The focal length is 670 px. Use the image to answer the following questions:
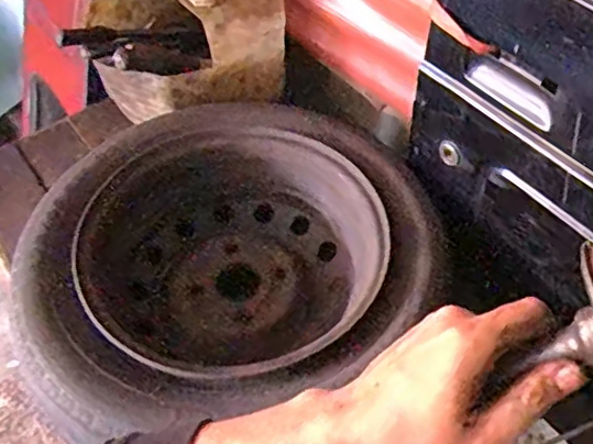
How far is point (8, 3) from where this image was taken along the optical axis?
1.77 metres

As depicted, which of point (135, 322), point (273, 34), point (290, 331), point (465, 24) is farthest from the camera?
point (273, 34)

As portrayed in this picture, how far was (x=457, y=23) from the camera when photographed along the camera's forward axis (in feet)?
2.40

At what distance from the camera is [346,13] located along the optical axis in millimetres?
1062

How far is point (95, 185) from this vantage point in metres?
0.89

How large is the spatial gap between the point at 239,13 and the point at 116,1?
0.929 feet

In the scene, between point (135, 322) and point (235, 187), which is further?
point (235, 187)

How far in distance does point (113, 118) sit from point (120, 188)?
44.3 centimetres

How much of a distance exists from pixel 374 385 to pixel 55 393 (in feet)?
1.53

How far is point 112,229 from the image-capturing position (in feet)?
2.84

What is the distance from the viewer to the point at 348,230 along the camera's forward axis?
0.94 metres

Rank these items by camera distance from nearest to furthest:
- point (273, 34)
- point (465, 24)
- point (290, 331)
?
point (465, 24)
point (290, 331)
point (273, 34)

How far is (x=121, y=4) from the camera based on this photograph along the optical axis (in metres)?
1.17

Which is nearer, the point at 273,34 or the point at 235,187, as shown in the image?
the point at 235,187

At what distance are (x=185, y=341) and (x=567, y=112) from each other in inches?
20.10

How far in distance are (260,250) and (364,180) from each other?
0.18 m

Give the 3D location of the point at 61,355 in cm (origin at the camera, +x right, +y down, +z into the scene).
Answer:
(-25.7, 14.3, 75.5)

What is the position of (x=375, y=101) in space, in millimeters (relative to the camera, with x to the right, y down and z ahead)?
(133, -203, 1102)

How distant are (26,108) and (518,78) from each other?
137.7 centimetres

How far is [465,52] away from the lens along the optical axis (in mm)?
748

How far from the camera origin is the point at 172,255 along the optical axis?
89.6 cm

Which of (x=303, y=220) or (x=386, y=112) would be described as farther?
(x=386, y=112)

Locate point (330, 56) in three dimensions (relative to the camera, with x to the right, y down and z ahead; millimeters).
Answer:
(58, -282, 1111)
